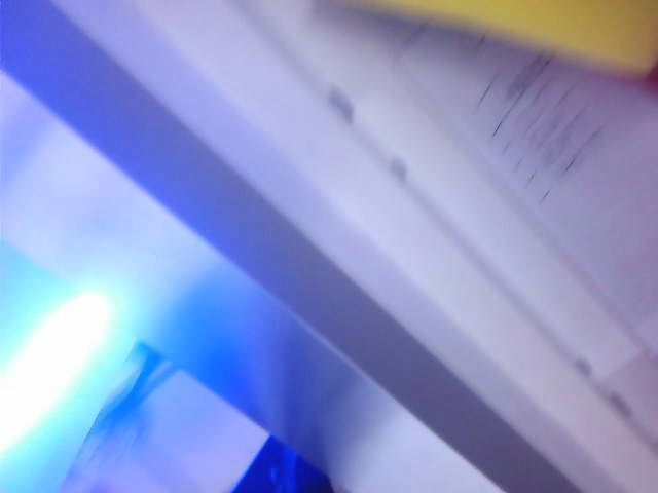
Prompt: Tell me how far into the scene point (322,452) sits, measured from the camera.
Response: 0.080 m

